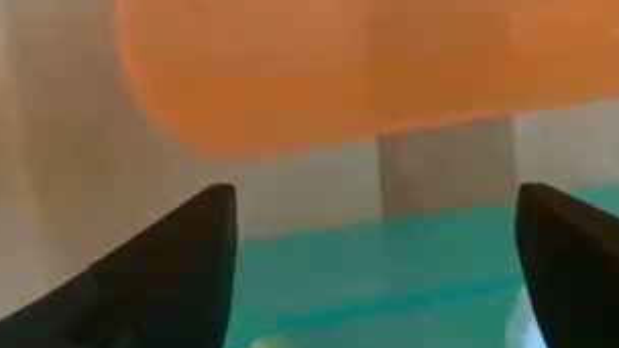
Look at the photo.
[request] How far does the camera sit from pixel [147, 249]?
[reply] 3.3 inches
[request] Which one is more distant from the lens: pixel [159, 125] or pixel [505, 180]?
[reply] Pixel [505, 180]
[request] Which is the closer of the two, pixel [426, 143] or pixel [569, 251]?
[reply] Pixel [569, 251]
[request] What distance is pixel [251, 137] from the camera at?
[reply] 7.0 inches
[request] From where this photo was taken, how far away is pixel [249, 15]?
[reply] 6.8 inches
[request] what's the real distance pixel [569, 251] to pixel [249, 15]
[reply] 4.4 inches
